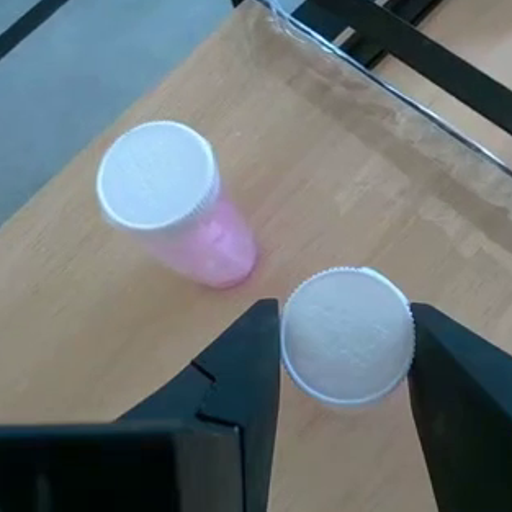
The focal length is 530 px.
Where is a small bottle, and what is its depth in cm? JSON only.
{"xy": [345, 332], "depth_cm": 10.1}
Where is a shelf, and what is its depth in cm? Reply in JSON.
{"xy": [22, 341], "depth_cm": 17.2}
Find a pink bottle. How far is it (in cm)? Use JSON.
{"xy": [170, 205], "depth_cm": 11.5}
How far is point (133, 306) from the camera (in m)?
0.172
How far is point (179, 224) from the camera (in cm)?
11.6
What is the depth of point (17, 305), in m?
0.176
